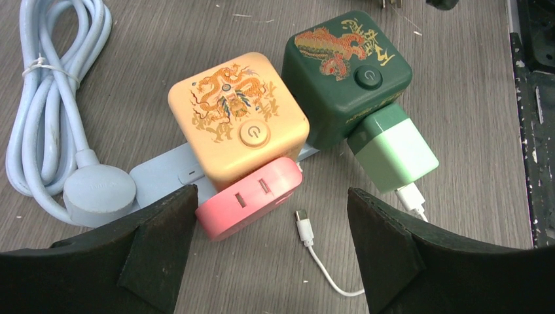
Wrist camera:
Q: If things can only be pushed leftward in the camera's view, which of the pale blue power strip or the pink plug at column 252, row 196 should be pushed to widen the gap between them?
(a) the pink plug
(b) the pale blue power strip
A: b
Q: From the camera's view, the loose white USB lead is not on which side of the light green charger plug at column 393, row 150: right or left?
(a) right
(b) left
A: a
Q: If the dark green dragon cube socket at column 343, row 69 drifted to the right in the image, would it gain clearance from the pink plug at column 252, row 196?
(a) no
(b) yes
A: b
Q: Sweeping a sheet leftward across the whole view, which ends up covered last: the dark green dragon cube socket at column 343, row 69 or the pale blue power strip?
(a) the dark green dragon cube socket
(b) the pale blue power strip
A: b
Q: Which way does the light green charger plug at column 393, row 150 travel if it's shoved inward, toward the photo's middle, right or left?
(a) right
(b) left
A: b
